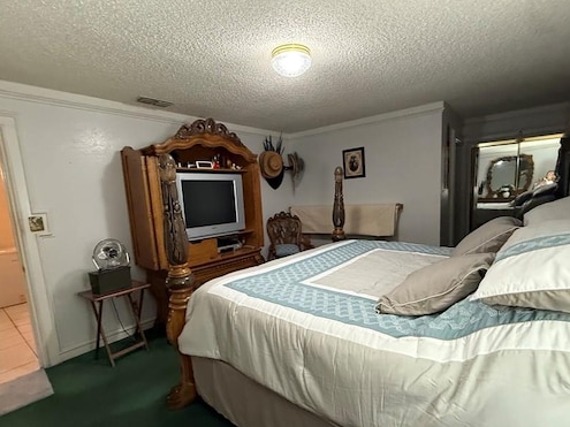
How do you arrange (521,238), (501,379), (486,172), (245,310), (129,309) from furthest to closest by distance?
(486,172)
(129,309)
(245,310)
(521,238)
(501,379)

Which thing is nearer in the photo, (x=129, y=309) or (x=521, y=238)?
(x=521, y=238)

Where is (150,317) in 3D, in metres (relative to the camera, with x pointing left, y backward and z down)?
(1.33, -2.95, 1.05)

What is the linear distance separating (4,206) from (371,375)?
5530 mm

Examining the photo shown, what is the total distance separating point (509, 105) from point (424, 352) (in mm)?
3583

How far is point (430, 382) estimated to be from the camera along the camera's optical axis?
31.5 inches

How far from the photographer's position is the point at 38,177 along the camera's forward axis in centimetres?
243

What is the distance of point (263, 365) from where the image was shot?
1.22m

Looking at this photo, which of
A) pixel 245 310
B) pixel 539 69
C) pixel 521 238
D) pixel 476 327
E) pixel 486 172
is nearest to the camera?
pixel 476 327

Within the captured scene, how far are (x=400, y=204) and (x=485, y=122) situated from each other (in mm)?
1737

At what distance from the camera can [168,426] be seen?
1.61m

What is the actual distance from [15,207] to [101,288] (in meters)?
0.85

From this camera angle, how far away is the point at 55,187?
2501 mm

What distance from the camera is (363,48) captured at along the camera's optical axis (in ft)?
6.17

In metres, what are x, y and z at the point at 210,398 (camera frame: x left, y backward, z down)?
(0.43, -1.65, 1.08)

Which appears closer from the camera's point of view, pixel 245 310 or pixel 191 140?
pixel 245 310

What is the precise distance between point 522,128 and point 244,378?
4.21 meters

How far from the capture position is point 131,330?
9.25 feet

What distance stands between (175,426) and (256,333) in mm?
905

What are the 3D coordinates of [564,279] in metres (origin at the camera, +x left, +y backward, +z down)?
(-0.74, -0.72, 0.18)

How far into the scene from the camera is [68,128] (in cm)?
257

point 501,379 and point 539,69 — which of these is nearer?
point 501,379

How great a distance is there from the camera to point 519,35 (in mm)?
1738
